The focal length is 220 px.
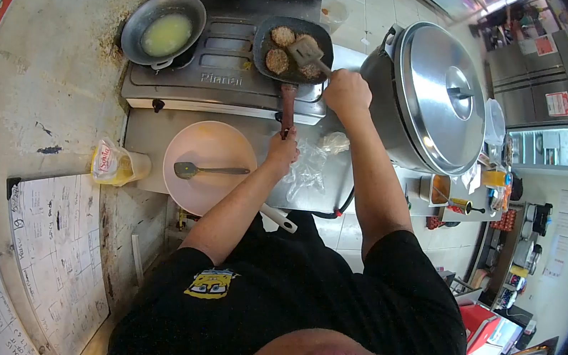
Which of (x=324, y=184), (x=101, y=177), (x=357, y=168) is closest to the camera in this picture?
(x=357, y=168)

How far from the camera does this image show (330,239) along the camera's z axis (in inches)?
65.50

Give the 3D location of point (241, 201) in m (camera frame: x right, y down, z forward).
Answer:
(-0.090, 0.052, 0.462)

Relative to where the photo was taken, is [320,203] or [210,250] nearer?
[210,250]

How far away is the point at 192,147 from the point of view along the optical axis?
2.318ft

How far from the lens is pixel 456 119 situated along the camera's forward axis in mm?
458

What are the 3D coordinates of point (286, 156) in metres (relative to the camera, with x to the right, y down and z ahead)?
(0.006, -0.051, 0.534)

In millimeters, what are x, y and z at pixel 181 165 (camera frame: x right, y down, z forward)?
(-347, -38, 695)

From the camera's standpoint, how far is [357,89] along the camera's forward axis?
386 mm

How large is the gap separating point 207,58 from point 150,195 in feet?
2.58

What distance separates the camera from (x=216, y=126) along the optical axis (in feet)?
2.38

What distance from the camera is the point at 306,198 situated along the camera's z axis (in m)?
0.81

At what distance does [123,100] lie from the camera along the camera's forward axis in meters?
0.59

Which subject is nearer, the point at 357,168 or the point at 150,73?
the point at 357,168

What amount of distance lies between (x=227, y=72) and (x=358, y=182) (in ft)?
1.67

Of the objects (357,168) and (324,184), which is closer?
(357,168)

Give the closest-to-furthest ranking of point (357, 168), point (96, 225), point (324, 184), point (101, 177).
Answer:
point (357, 168), point (101, 177), point (96, 225), point (324, 184)

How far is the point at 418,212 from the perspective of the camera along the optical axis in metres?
0.93

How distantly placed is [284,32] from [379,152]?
0.51m

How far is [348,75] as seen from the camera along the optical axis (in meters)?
0.39

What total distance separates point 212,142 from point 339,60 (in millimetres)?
636

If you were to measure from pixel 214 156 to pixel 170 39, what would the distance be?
42.8cm

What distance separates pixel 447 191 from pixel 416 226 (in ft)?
3.48
